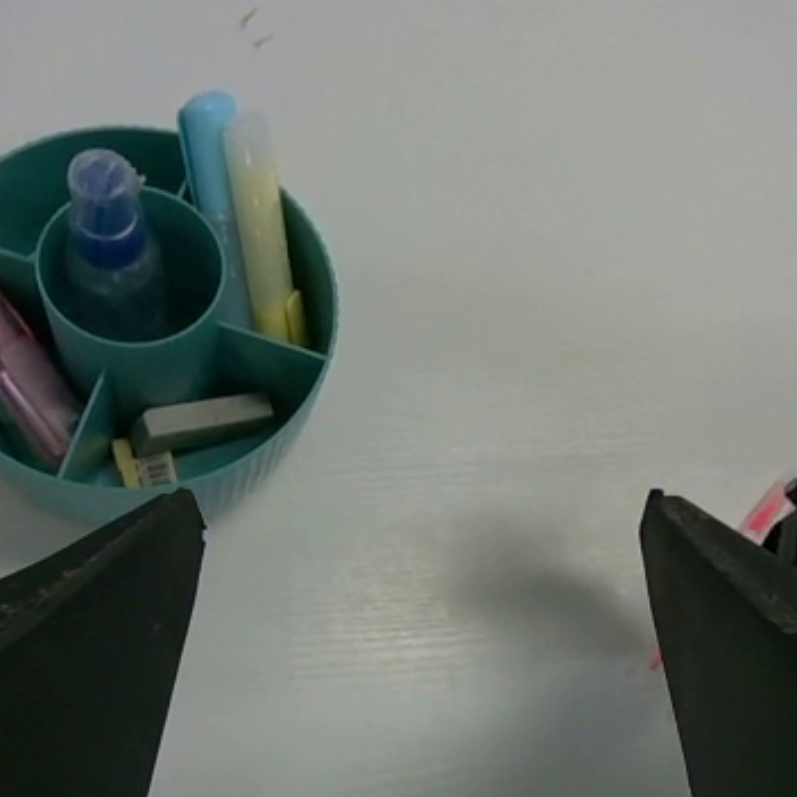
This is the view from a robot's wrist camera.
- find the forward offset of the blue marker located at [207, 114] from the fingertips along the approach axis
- Roughly 0.206 m ahead of the tips.
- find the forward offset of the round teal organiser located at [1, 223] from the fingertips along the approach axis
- Roughly 0.191 m ahead of the tips.
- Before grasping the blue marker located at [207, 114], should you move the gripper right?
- no
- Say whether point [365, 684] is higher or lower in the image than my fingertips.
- In the image, point [365, 684] appears lower than the fingertips.
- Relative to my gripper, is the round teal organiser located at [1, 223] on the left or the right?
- I'm going with left.
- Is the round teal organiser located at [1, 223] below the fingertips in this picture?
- No.
